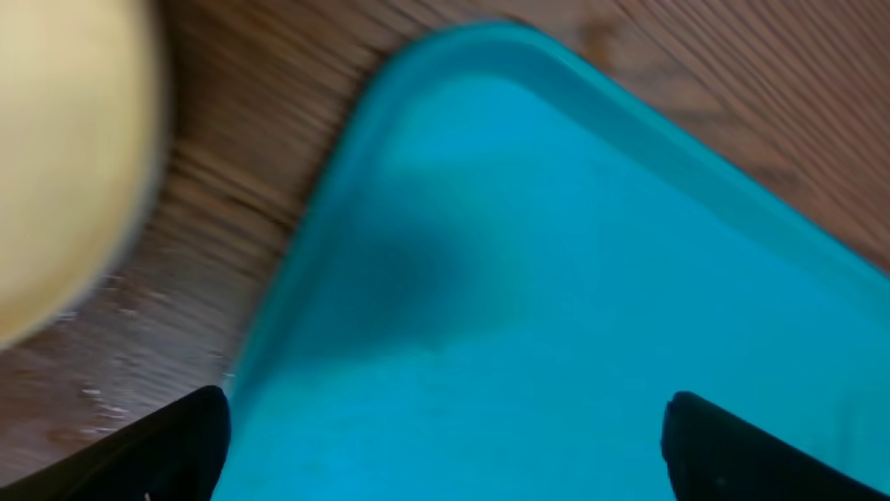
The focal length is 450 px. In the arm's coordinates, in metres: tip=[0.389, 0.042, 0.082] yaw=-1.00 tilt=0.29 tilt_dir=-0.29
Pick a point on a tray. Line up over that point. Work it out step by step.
Tray: at (584, 265)
Spot straight below the gripper: (396, 278)
Offset right in the picture ≈ 0.082 m
Offset up in the picture ≈ 0.001 m
Picture right, in the arm's axes = (cos(yaw), sin(yaw)) = (cos(-1.00), sin(-1.00)) = (0.540, -0.841)
Picture up, in the arm's axes = (-sin(yaw), cos(yaw)) = (0.841, 0.540)
Move = offset right * picture right + offset up * picture up = 0.082 * (0.540, -0.841) + 0.001 * (0.841, 0.540) = (0.045, -0.068) m
Goal = tip + move = (0.389, 0.042) + (0.045, -0.068) = (0.434, -0.026) m
Distance to move = sqrt(0.045^2 + (-0.068)^2) = 0.082 m
Lined up before the move (within 0.02 m)? 0.082 >= 0.02, so no
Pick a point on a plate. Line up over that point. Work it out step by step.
Plate: at (57, 153)
Spot straight below the gripper: (396, 278)
Offset right in the picture ≈ -0.104 m
Offset up in the picture ≈ 0.049 m
Picture right, in the arm's axes = (cos(yaw), sin(yaw)) = (cos(-1.00), sin(-1.00)) = (0.540, -0.841)
Picture up, in the arm's axes = (-sin(yaw), cos(yaw)) = (0.841, 0.540)
Move = offset right * picture right + offset up * picture up = -0.104 * (0.540, -0.841) + 0.049 * (0.841, 0.540) = (-0.015, 0.114) m
Goal = tip + move = (0.389, 0.042) + (-0.015, 0.114) = (0.374, 0.156) m
Distance to move = sqrt((-0.015)^2 + 0.114^2) = 0.115 m
Lined up before the move (within 0.02 m)? 0.115 >= 0.02, so no
